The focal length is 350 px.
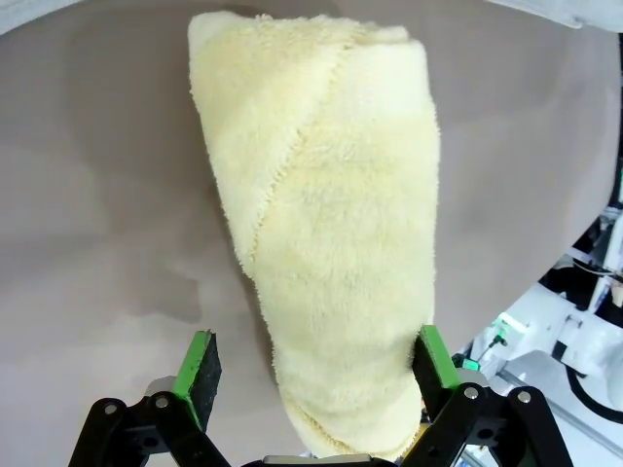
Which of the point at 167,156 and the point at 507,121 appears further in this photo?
the point at 507,121

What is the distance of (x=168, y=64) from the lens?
12.0 centimetres

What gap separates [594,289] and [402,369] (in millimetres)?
2140

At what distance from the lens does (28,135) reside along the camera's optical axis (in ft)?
0.33

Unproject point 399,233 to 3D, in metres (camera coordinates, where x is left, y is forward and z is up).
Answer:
(-0.029, 0.114, 0.002)

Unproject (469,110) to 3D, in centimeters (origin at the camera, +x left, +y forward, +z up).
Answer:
(-10.9, 21.4, 8.8)

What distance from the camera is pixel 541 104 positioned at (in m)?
0.27

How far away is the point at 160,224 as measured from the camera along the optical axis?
0.14 m

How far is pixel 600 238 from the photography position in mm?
1490

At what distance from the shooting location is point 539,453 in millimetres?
63

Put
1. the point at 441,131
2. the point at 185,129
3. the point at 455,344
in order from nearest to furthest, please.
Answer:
the point at 185,129
the point at 441,131
the point at 455,344

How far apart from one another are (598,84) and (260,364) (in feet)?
1.81

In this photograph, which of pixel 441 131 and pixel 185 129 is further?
pixel 441 131

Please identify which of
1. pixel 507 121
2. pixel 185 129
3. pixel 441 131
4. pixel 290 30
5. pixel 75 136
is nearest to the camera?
pixel 290 30

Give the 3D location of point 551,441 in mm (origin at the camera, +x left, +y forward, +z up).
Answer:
(-63, 66, -53)

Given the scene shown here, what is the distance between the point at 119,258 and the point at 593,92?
1.818 feet

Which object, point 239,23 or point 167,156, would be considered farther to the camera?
point 167,156

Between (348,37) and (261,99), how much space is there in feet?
0.10

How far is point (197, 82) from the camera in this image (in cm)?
10.4

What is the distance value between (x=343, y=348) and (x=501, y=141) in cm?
21.8

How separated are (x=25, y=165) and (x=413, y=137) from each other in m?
0.14

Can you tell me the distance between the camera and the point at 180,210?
14.4 cm

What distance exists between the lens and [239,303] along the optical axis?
0.17m
